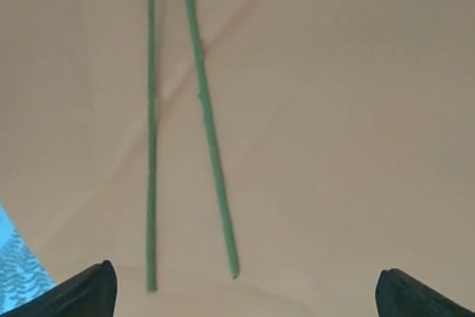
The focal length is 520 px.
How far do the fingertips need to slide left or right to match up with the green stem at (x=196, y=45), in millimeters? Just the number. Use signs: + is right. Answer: -38
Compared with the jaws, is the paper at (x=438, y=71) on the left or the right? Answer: right
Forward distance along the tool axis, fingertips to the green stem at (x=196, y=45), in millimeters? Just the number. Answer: 249
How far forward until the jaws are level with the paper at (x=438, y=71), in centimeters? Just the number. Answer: 17.9
